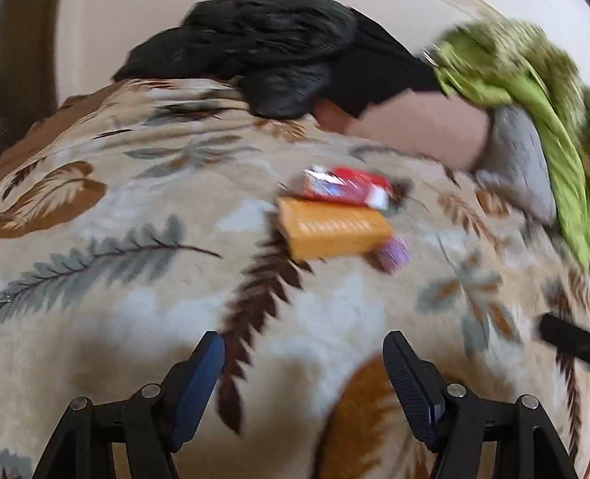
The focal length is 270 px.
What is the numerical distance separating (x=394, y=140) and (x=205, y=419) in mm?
625

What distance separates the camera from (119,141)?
0.306 meters

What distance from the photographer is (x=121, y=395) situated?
0.110 meters

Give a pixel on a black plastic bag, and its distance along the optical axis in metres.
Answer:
(271, 48), 0.430 metres

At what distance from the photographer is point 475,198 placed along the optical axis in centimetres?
45.8

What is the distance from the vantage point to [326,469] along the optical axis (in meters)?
0.106

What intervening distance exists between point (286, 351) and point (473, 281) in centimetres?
22.9

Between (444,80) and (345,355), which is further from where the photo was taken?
(444,80)

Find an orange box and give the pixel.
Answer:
[334, 228]

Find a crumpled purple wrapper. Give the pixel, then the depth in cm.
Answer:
[394, 252], 22.6 cm

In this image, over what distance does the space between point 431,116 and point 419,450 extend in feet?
2.145

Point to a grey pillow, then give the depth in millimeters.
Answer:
[523, 164], 468 millimeters

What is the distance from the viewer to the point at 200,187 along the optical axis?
233 mm

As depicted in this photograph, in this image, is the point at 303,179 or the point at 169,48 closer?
the point at 303,179

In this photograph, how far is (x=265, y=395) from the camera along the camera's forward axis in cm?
13.5

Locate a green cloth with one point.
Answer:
(549, 115)

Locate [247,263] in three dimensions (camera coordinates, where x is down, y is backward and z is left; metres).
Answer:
(0.018, -0.210, 0.037)

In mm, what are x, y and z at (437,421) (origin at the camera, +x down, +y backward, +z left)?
(53, -59, -42)

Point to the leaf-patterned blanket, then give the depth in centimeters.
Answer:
(106, 257), 17.4 centimeters

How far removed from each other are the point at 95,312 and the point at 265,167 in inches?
8.96

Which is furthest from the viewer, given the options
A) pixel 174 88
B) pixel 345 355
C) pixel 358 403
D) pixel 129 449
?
pixel 174 88

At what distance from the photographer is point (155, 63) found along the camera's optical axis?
1.457ft

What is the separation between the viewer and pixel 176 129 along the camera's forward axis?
13.93 inches
